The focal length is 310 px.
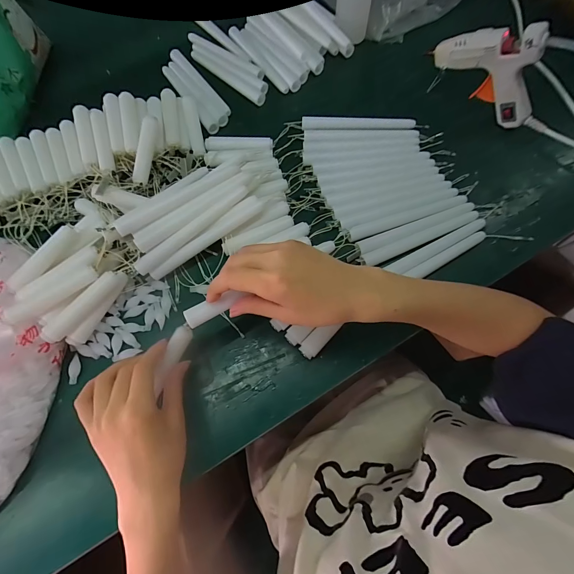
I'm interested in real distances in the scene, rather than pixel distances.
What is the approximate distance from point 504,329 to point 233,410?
0.266 metres

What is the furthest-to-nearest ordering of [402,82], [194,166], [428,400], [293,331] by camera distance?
[428,400]
[402,82]
[194,166]
[293,331]

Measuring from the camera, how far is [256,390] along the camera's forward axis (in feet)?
1.067

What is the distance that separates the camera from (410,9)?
460 millimetres

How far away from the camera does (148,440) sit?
0.827ft

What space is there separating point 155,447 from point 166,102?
417mm

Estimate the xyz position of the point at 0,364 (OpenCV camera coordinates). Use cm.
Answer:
(-20.7, 5.6, 22.6)

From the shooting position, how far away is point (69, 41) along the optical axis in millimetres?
494

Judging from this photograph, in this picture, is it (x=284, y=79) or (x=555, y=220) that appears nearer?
(x=555, y=220)

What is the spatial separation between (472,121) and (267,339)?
0.383m

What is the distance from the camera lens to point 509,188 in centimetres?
37.7

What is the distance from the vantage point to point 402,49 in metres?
0.458

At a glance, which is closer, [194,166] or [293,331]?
[293,331]

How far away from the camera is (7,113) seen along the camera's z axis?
421mm

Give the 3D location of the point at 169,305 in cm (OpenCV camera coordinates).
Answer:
(-13.5, 2.1, 35.8)

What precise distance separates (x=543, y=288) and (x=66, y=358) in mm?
1104

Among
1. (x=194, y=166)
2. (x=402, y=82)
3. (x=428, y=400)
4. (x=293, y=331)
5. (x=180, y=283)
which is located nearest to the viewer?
(x=293, y=331)

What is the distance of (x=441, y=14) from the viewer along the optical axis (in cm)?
47.2

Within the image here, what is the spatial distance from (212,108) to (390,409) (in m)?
0.526

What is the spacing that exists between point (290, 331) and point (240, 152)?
0.234 m

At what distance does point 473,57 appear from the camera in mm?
362

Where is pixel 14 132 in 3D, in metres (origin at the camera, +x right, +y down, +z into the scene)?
(-0.381, -0.217, 0.438)

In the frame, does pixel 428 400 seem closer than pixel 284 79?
No
